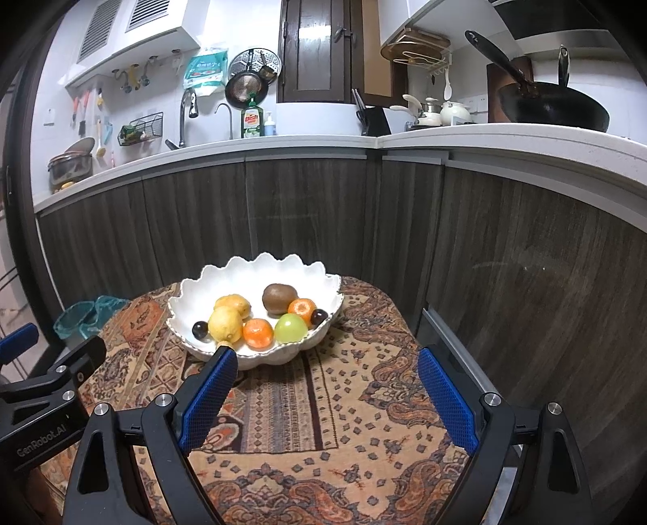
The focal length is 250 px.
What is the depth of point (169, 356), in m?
0.320
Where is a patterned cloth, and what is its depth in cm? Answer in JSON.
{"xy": [338, 434], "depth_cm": 23.2}
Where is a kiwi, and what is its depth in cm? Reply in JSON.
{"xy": [277, 296], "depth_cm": 39.7}
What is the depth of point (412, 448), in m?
0.208
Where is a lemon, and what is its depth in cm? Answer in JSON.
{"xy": [225, 321], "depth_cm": 32.8}
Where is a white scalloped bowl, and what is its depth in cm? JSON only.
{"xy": [246, 278], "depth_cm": 48.6}
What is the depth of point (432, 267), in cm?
52.2
